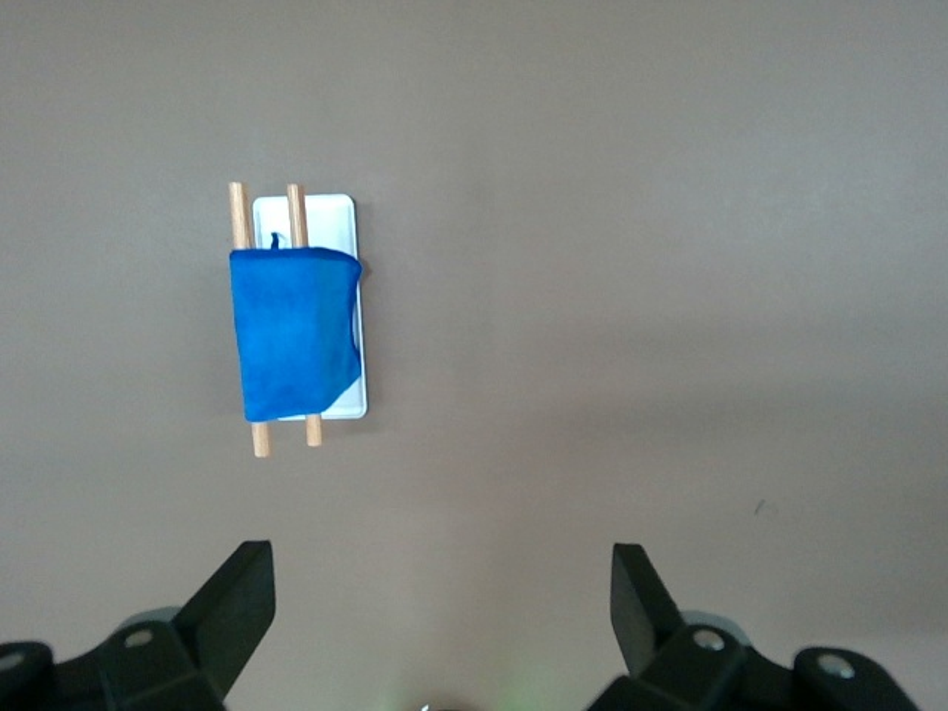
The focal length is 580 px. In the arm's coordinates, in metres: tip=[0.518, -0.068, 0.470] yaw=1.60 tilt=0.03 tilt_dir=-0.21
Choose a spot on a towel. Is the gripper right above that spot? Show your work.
Towel: pixel (295, 334)
Spot straight below the gripper: (472, 367)
Offset right in the picture ≈ -0.158 m
Offset up in the picture ≈ 0.049 m
Picture right, in the arm's axes = (cos(yaw), sin(yaw)) = (cos(1.60), sin(1.60)) = (-0.029, 1.000)
Picture up, in the arm's axes = (-sin(yaw), cos(yaw)) = (-1.000, -0.029)
Move = offset right * picture right + offset up * picture up = -0.158 * (-0.029, 1.000) + 0.049 * (-1.000, -0.029) = (-0.044, -0.159) m
New position = tip + move = (0.518, -0.068) + (-0.044, -0.159) = (0.474, -0.227) m
Distance to move = sqrt((-0.044)^2 + (-0.159)^2) = 0.165 m
Lined up (within 0.02 m)? 0.165 >= 0.02, so no
